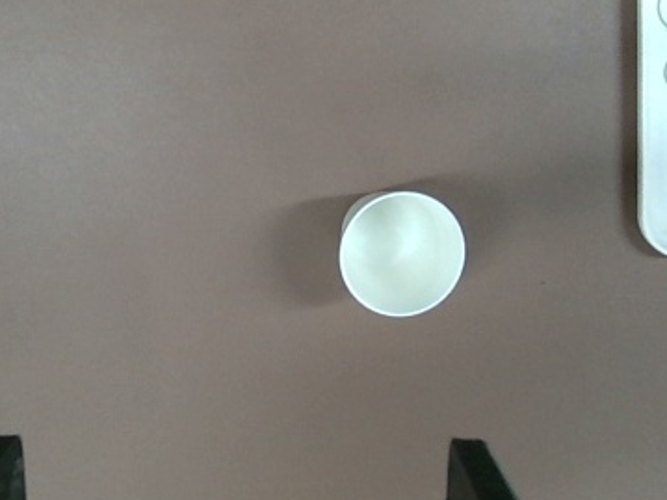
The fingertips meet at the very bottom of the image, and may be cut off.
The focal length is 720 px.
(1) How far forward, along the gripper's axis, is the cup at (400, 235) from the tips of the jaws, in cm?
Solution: About 35.9 cm
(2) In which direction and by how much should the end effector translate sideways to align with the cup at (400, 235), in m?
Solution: Right: 0.096 m
